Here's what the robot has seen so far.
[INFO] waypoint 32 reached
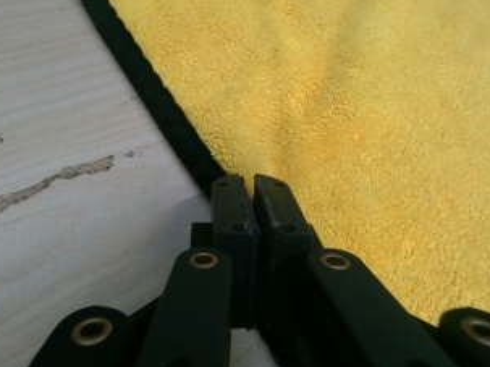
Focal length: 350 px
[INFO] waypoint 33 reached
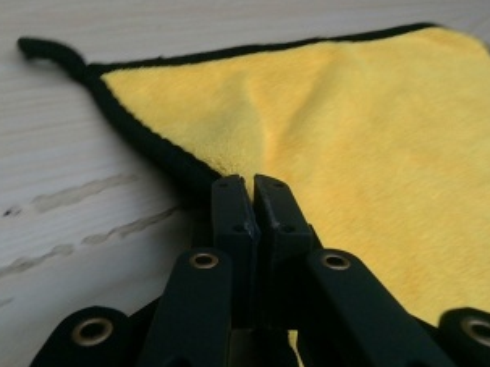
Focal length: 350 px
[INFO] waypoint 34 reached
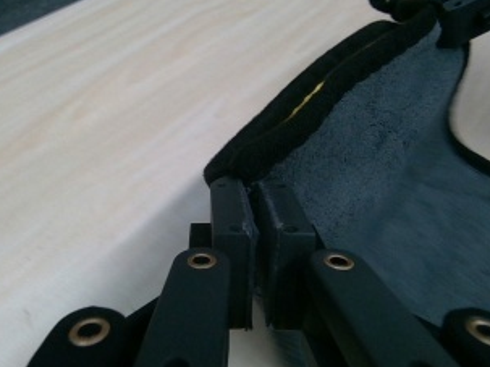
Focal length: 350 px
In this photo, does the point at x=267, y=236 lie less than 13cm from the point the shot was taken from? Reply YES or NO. YES
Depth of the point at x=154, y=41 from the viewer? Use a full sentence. Judging by eye, the point at x=154, y=41 is 28.3cm from the camera.
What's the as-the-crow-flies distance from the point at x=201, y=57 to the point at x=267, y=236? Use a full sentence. The distance of the point at x=201, y=57 from the point at x=267, y=236 is about 22.8cm.
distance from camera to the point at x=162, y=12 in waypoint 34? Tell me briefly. The point at x=162, y=12 in waypoint 34 sits 30.6cm from the camera.
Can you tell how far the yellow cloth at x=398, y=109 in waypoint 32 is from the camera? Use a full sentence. The yellow cloth at x=398, y=109 in waypoint 32 appears at a camera distance of 15.9cm.
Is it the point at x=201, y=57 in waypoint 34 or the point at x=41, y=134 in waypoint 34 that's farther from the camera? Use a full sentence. Between the point at x=201, y=57 in waypoint 34 and the point at x=41, y=134 in waypoint 34, the more distant from the lens is the point at x=201, y=57 in waypoint 34.
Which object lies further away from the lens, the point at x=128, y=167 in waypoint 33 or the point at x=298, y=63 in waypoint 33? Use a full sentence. Of the two, the point at x=128, y=167 in waypoint 33 and the point at x=298, y=63 in waypoint 33, the farther is the point at x=298, y=63 in waypoint 33.
